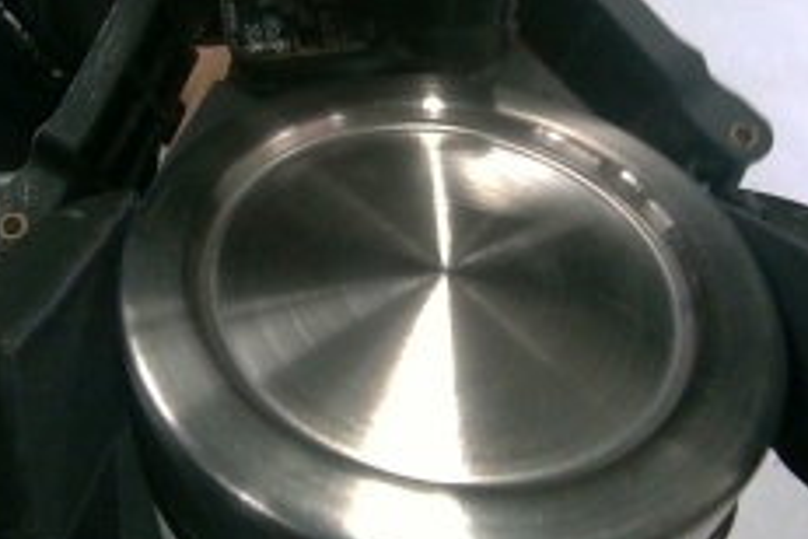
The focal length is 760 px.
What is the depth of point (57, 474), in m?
0.07
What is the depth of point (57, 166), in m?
0.12
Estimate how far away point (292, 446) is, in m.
0.07
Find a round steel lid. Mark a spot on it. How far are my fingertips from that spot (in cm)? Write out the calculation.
Where the fingertips would meet: at (419, 236), depth ≈ 11.2 cm
Round steel lid: at (456, 351), depth ≈ 7.3 cm
Forward = object depth - fingertip depth = 7.3 - 11.2 = -3.9 cm
Right of the fingertips ≈ 0.1 cm
Down from the fingertips ≈ 0.9 cm
Total distance = √(forward² + right² + down²) = √((-3.9)² + 0.1² + 0.9²) = 4.0 cm
